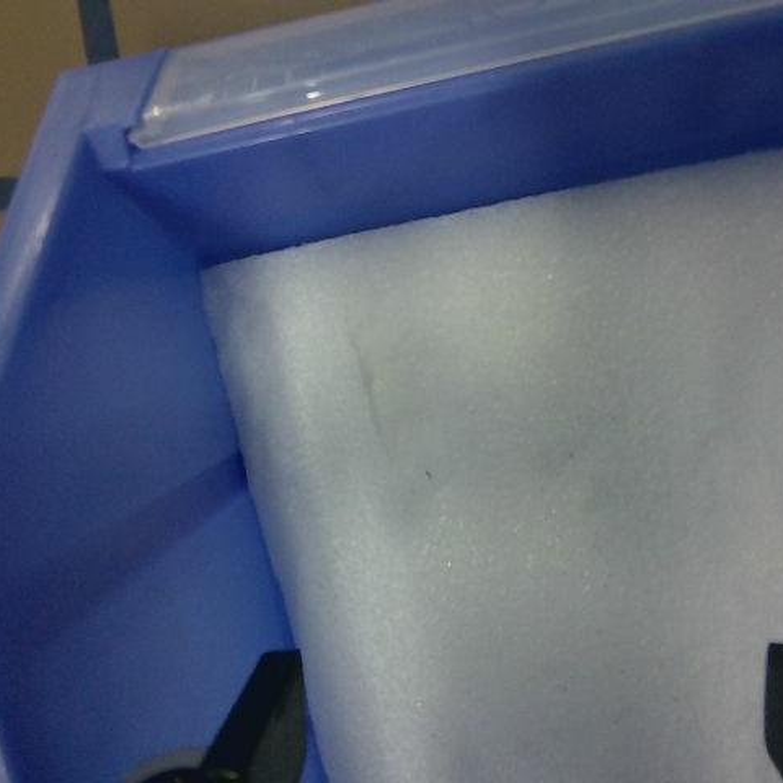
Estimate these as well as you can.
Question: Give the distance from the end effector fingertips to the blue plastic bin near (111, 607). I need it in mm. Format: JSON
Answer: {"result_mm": 84}

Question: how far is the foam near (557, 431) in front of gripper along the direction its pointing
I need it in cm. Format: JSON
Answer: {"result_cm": 5.7}

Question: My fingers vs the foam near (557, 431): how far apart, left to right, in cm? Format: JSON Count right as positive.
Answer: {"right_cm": 1.2}

